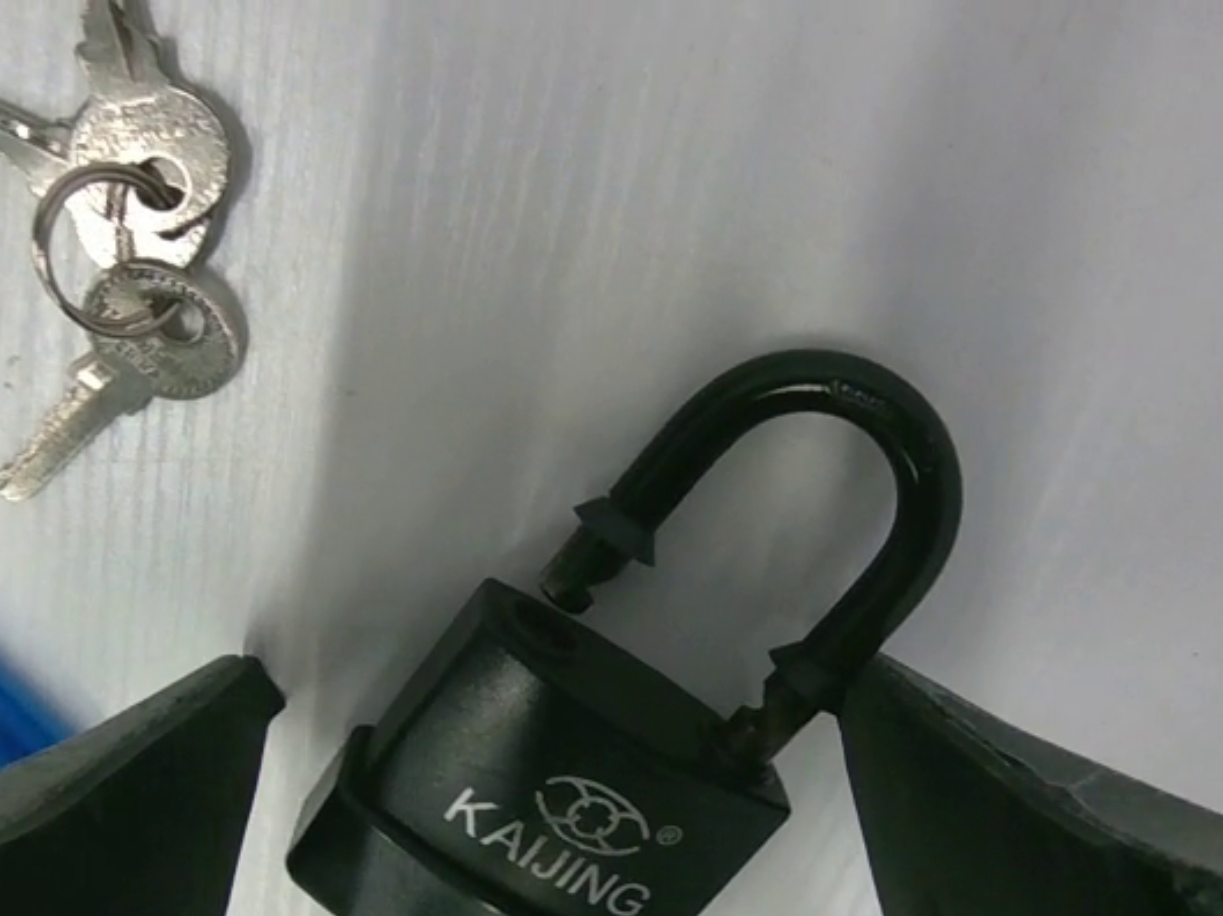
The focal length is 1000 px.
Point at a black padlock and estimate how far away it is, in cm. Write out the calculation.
Position in the image: (546, 808)
Edges: (478, 589), (764, 838)
Size in pixels = √((764 - 478)² + (838 - 589)²) = 379 px
Physical size ≈ 5.1 cm
Depth = focal length × physical size / size in pixels = 1000 × 5.1 / 379 = 13.5 cm
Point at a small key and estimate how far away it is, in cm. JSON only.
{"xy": [172, 364], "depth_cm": 13.1}
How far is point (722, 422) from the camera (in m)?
0.130
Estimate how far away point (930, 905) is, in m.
0.112
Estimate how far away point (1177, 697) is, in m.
0.154
